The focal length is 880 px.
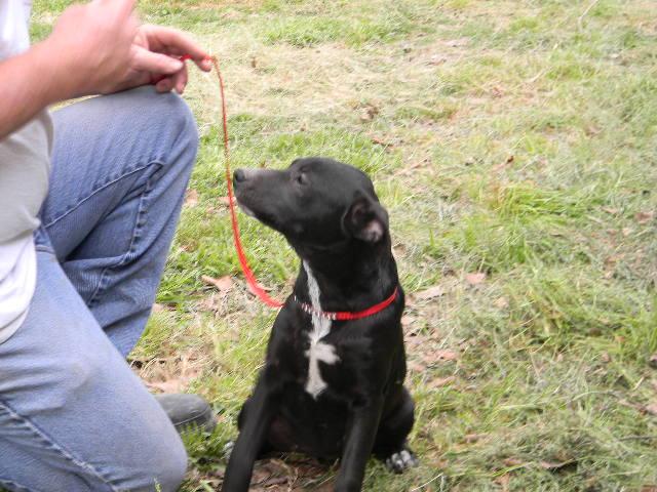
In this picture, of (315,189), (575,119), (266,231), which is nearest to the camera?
(315,189)

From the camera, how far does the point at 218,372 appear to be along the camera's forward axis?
3.29 meters

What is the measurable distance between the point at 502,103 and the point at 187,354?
3323mm

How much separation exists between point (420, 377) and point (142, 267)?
1187mm

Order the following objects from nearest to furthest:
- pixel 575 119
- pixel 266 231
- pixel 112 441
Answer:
pixel 112 441, pixel 266 231, pixel 575 119

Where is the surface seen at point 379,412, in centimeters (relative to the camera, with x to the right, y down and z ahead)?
(15, 50, 262)

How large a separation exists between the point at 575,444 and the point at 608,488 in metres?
0.19

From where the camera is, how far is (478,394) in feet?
10.7

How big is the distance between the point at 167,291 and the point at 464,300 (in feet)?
4.22

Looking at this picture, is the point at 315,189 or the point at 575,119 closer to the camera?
the point at 315,189

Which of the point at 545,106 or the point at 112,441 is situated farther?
the point at 545,106

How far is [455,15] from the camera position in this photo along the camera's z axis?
7.98 m

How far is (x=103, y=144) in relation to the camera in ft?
8.67

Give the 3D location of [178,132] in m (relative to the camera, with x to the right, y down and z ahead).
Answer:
(-0.47, -0.35, 2.75)

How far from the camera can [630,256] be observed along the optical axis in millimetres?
4020

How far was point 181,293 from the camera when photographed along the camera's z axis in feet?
12.6

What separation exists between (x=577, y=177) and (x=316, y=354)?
263cm

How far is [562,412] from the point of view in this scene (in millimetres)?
3066

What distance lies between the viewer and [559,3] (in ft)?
26.3

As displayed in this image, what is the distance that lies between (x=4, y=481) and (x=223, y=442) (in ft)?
2.52

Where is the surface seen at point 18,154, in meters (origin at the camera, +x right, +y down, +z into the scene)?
(-0.76, -0.23, 2.16)

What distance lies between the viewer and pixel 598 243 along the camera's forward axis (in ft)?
13.5
